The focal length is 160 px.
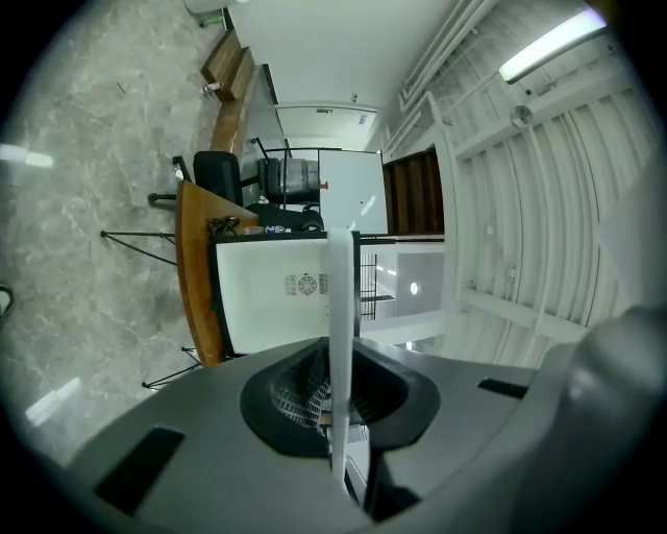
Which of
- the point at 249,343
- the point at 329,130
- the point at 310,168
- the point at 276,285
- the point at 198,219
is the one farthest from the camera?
the point at 329,130

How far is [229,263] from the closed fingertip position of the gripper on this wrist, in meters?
0.469

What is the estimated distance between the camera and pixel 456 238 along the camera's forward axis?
1444 mm

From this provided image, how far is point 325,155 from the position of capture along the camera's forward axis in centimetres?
175.5

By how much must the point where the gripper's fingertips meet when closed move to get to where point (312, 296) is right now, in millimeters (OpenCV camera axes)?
(-102, 81, 536)

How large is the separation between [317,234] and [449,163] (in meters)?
1.932

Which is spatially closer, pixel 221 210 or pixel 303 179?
pixel 221 210

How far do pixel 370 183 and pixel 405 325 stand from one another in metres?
1.717

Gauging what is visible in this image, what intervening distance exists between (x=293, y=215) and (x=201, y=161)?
68.9 centimetres

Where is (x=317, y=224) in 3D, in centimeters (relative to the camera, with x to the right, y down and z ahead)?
(-11.2, -26.2, 100.6)

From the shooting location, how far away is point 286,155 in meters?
1.827

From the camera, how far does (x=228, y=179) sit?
65.9 centimetres

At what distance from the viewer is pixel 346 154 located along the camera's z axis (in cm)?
177.3

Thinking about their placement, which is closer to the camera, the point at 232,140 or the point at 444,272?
the point at 232,140

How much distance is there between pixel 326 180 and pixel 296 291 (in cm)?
160.9

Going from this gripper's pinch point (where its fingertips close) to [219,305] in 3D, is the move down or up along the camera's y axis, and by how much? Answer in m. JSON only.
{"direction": "down", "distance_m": 0.071}

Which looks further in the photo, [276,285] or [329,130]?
[329,130]

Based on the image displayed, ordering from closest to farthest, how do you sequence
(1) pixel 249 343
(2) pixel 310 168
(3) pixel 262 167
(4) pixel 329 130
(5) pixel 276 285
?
(1) pixel 249 343 → (5) pixel 276 285 → (3) pixel 262 167 → (2) pixel 310 168 → (4) pixel 329 130

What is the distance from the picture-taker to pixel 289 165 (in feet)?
6.940

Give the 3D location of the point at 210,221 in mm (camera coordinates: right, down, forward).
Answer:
(-396, -138, 415)

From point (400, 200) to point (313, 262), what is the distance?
81.86 inches

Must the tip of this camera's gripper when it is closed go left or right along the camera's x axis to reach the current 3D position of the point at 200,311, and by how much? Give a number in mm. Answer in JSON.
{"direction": "left", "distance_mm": 389}

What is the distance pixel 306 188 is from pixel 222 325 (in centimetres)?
224.5

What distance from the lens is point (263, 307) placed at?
624mm

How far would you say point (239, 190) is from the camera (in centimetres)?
106.2

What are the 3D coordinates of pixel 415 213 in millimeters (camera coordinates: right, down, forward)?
(1138, -727, 2018)

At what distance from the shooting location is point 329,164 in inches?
69.51
